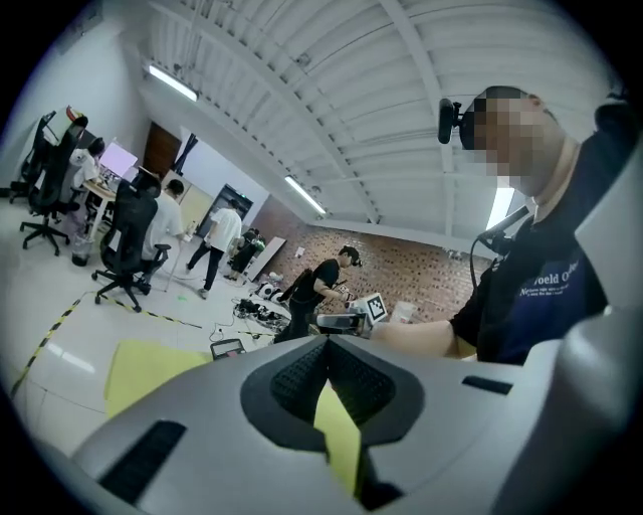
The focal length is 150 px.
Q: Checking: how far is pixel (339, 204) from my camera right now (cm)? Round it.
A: 365
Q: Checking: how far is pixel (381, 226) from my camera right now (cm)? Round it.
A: 311
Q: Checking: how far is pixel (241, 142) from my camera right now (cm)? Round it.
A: 234
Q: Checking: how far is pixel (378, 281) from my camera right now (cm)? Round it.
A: 268
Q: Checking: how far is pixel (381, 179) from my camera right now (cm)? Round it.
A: 222
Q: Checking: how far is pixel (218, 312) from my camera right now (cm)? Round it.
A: 182
